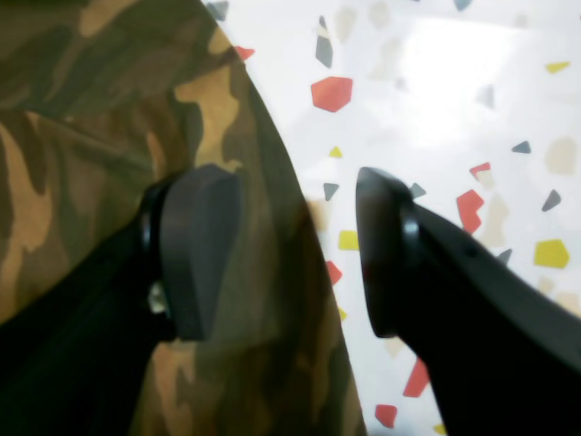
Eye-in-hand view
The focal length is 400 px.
Operator: What's the camera's distance to the spot at x=452, y=128 (inches)? Tell me briefly.
Robot: Close to 5.4 inches.
Operator: distance camera the spot at x=0, y=163
(Unit: inches) Tell me briefly.
Robot: Maybe 5.5 inches.
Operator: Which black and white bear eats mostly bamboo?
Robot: The giant panda
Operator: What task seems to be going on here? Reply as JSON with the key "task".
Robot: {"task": "handling a piece of cloth, perhaps to grasp or fold it"}
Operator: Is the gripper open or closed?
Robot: The gripper is open.
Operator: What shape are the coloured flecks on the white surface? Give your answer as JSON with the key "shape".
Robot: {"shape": "irregular and angular"}
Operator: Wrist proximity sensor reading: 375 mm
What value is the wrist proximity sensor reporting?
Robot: 375 mm
Operator: Quick one: depth of the spot at x=85, y=276 (inches)? Tell me briefly.
Robot: About 2.9 inches.
